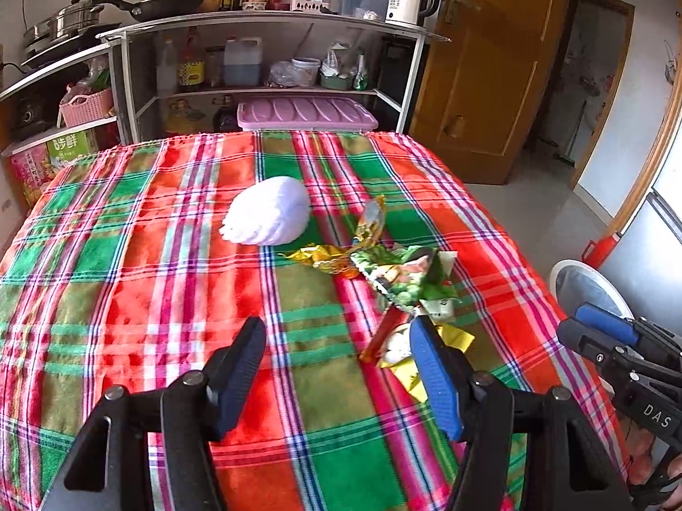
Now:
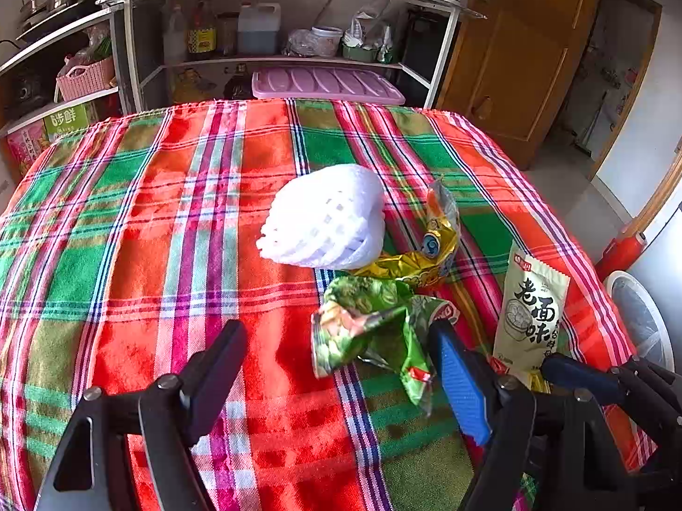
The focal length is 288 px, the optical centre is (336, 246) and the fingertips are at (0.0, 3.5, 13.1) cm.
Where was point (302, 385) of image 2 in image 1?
[242, 312]
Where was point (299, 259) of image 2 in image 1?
[245, 239]
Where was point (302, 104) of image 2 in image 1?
[267, 135]
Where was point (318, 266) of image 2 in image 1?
[258, 243]
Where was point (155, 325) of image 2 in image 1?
[153, 280]
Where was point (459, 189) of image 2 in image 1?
[385, 193]
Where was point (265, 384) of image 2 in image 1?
[219, 312]
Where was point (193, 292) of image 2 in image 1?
[180, 260]
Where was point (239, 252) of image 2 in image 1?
[211, 237]
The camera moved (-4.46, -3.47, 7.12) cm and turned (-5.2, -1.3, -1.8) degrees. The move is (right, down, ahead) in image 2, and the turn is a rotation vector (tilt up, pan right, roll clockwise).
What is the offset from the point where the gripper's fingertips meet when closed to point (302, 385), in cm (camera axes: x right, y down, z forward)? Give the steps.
Match in image 1: (242, 312)
Lens distortion: small
With the camera's turn undone = (242, 312) rotated by (5.2, 1.3, 1.8) degrees = (249, 282)
Shift in y = 282 - 385 = -103 px
Pixels from centre = 282 - 246 = 36 px
Depth = (focal length * move down - pixels from centre * move ahead) / shift = (288 * (-3.47) - 36 * 7.12) / (-103) = (-999.36 - 256.32) / (-103) = -1255.68 / (-103) = 12.2 cm
Right of the camera ~ -1.6 cm
Down from the camera ~ 6.4 cm
From the fingertips = (right, down, depth) - fingertips = (-1.6, 6.4, 12.2) - (0.0, 3.5, 13.1) = (-1.6, 2.9, -0.9) cm
Between the fingers? no
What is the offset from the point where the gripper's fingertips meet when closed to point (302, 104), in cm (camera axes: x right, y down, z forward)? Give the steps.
Match in image 1: (267, 135)
Lens distortion: too large to triangulate
Depth ~ 28.0 cm
Right of the camera ~ -3.6 cm
Down from the camera ~ -15.2 cm
From the fingertips = (right, down, depth) - fingertips = (-3.6, -15.2, 28.0) - (0.0, 3.5, 13.1) = (-3.6, -18.7, 14.9) cm
Between the fingers? no
